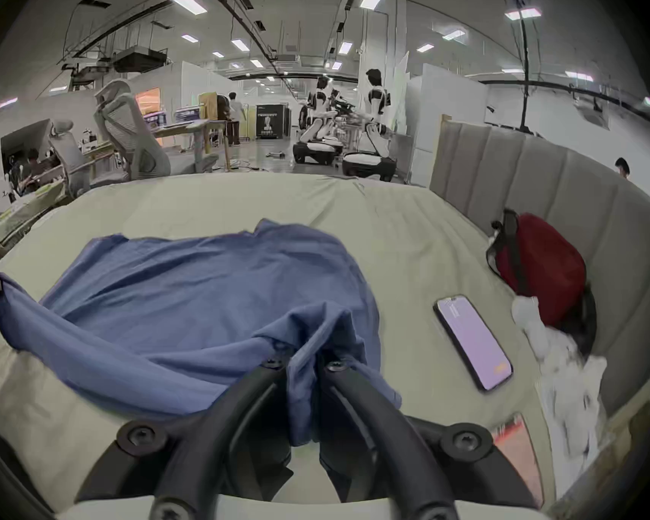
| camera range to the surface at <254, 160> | 336.8cm |
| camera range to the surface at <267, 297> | 28.3cm |
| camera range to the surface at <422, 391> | 20.2cm |
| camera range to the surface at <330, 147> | 316.8cm |
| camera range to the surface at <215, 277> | 30.3cm |
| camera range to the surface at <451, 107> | 200.0cm |
